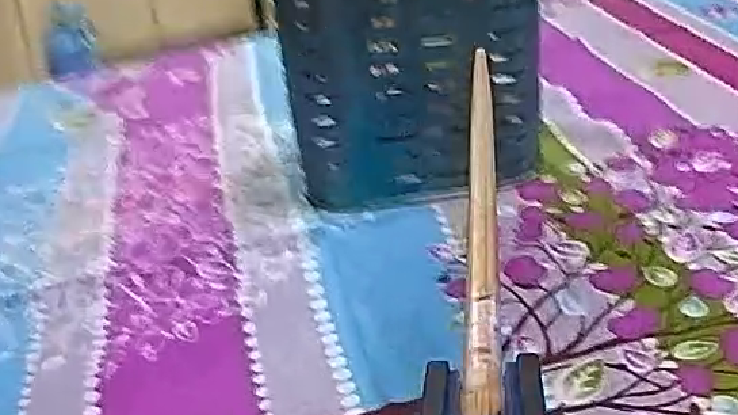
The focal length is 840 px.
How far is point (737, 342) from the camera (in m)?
0.36
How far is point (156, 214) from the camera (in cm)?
49.7
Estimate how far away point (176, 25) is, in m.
3.12
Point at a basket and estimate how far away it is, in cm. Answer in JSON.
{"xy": [378, 44], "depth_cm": 44.7}
